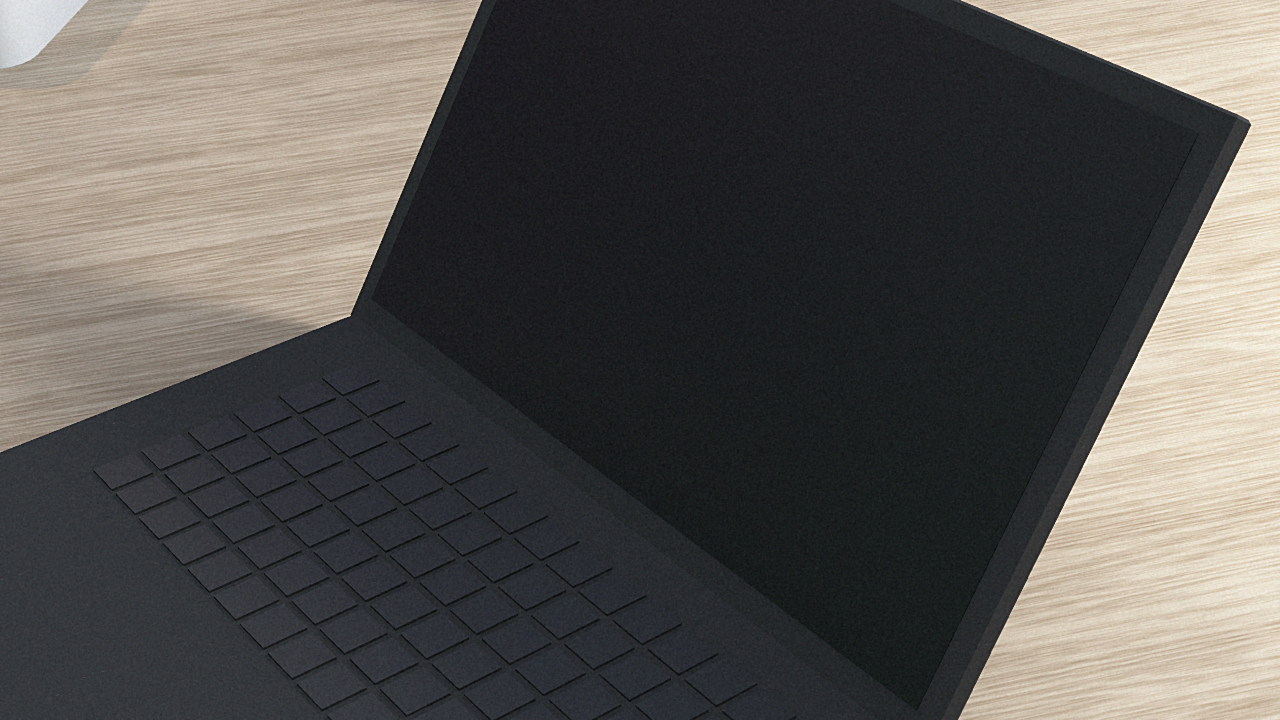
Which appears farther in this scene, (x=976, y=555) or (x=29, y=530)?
(x=29, y=530)

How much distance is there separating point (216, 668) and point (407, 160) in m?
0.378

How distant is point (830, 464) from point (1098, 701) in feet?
0.364

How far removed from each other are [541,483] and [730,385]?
0.287 ft

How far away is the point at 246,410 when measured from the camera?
0.805 metres

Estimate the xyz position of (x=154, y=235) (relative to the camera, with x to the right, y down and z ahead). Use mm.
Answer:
(-216, -55, 953)

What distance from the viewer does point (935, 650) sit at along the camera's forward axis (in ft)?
2.084

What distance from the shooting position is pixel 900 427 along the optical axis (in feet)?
2.161

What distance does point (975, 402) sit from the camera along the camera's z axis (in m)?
0.641

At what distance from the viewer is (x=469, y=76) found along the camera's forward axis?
0.837m

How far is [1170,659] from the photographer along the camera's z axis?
0.682m

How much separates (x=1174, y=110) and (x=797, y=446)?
16.1cm

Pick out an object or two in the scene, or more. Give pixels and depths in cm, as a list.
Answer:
- laptop (643, 389): 74.0 cm

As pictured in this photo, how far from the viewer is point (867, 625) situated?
2.147ft

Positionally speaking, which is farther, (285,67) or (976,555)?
(285,67)

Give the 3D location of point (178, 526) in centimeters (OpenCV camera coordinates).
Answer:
(-16.1, 5.8, 74.4)

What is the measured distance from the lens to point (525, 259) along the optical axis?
795 mm

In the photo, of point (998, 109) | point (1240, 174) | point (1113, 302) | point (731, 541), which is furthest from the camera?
point (1240, 174)
